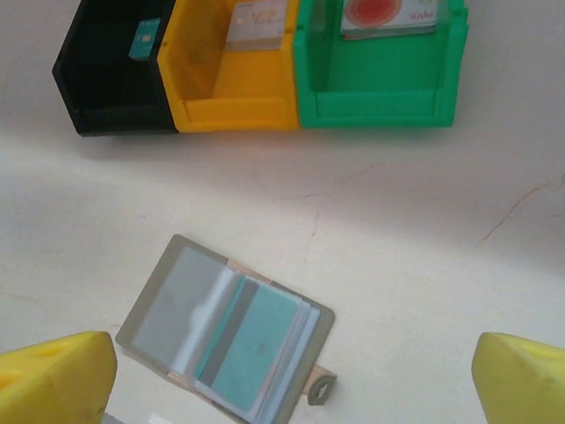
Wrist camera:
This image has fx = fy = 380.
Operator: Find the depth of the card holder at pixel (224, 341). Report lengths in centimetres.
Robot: 29.6
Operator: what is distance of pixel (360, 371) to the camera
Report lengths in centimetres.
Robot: 26.9
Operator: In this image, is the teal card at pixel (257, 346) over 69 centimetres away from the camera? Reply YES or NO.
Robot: NO
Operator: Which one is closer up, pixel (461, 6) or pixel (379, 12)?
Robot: pixel (461, 6)
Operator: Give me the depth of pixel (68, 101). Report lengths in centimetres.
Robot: 38.1
